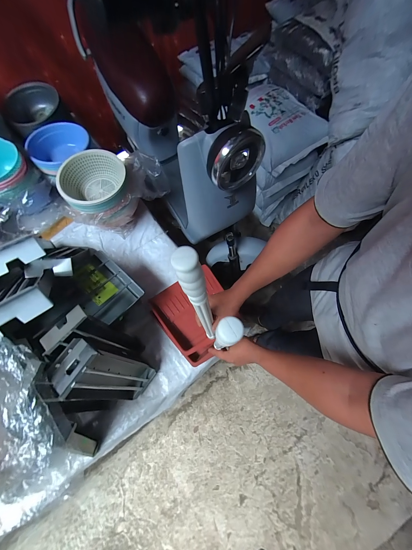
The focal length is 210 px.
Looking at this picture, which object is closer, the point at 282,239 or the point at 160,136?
the point at 282,239

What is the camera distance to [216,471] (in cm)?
95.3

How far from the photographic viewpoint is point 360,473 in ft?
3.091

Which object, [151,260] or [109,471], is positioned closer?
[151,260]

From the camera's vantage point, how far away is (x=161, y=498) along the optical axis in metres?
0.917

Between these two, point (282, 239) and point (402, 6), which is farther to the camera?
point (402, 6)

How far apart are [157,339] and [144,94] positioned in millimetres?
900

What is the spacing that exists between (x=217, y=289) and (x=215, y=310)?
309 millimetres

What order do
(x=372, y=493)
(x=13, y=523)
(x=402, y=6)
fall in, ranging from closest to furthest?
(x=13, y=523), (x=402, y=6), (x=372, y=493)

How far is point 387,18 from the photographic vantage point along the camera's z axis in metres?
0.680

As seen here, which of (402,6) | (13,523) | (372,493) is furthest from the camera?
(372,493)

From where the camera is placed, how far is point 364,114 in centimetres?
80.2

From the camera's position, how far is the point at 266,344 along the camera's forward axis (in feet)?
3.234

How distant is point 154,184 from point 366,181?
824 millimetres

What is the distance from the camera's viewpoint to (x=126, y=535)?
0.871 m

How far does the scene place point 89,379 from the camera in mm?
529

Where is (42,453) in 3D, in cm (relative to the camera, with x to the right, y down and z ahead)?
(-32.6, 35.5, 41.5)

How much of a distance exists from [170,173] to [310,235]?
3.162 ft

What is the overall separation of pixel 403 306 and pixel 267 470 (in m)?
1.112

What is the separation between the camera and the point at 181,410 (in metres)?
1.053

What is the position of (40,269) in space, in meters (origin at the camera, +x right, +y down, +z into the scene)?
(-0.464, -0.017, 0.582)

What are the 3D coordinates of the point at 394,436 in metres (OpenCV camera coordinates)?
(0.204, 0.174, 0.228)

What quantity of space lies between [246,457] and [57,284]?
1.087m
